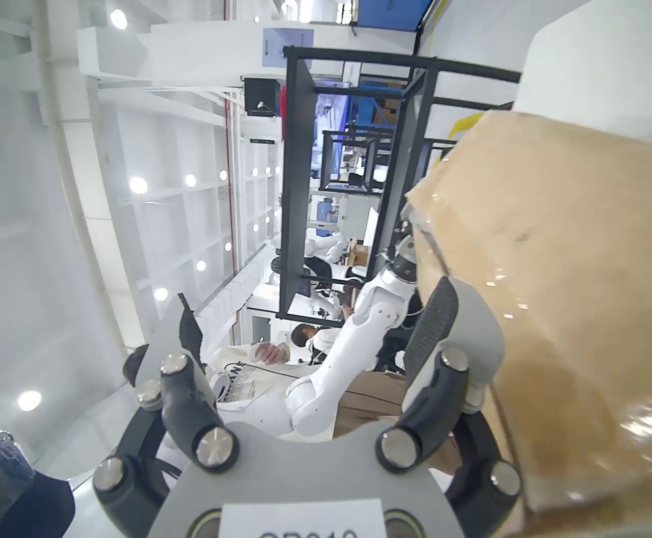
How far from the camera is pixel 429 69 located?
1.751 ft

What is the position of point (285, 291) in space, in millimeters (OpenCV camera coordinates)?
(-116, 85, 831)

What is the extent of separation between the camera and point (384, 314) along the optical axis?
0.54 meters

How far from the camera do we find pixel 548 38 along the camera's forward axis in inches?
13.48

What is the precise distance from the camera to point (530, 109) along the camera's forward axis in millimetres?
388

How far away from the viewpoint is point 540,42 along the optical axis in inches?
14.32

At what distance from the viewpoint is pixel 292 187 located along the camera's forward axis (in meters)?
0.73

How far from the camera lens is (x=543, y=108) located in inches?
14.01

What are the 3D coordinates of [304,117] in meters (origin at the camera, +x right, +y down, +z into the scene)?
(-0.047, -0.478, 0.767)

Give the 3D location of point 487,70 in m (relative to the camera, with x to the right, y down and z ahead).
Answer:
(0.415, -0.487, 0.552)

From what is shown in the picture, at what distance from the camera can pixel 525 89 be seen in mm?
403

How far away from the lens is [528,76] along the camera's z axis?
0.39 metres
